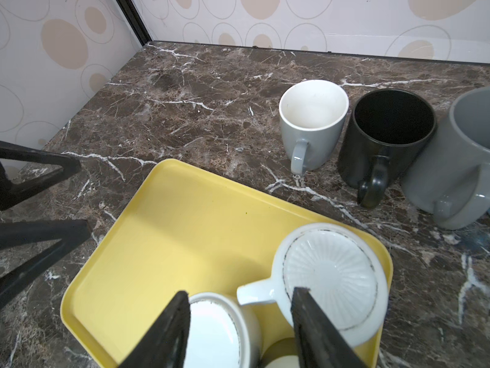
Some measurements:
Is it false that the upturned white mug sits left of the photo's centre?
yes
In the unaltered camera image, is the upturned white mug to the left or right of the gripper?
right
